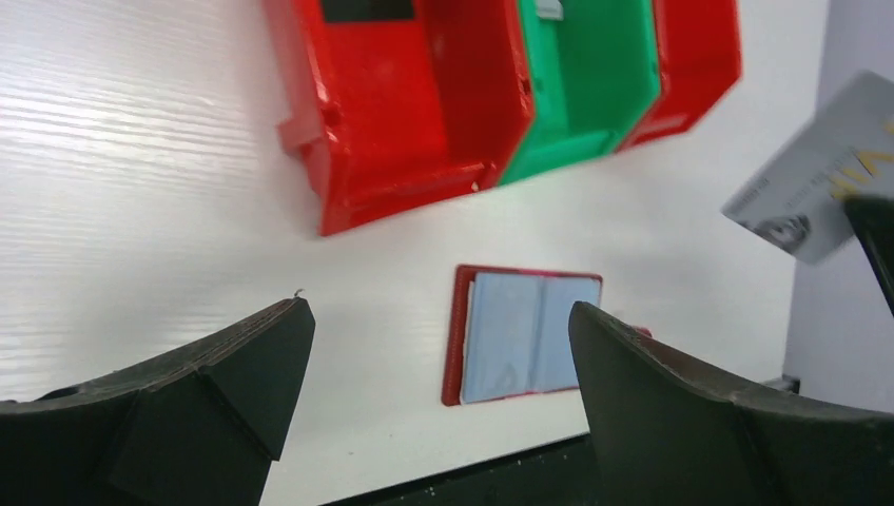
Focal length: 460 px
**Question:** Can you tell how far the pale VIP card at 833,163 is from the camera?
A: 20.9 cm
B: 12.7 cm
**Answer:** A

**Question:** Do you need to move left to be aligned with the pale VIP card at 833,163?
A: No
B: Yes
**Answer:** A

